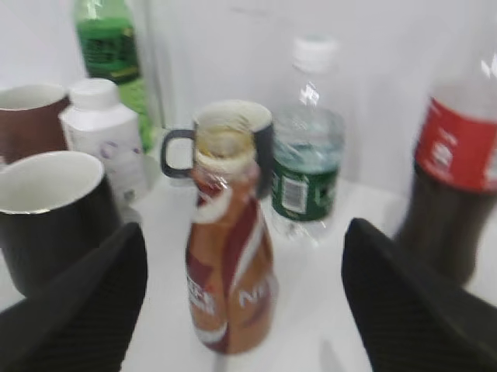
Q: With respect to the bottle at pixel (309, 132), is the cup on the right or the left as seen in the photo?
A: Left.
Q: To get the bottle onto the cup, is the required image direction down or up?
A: Down.
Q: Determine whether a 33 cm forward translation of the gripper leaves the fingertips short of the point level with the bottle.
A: No.
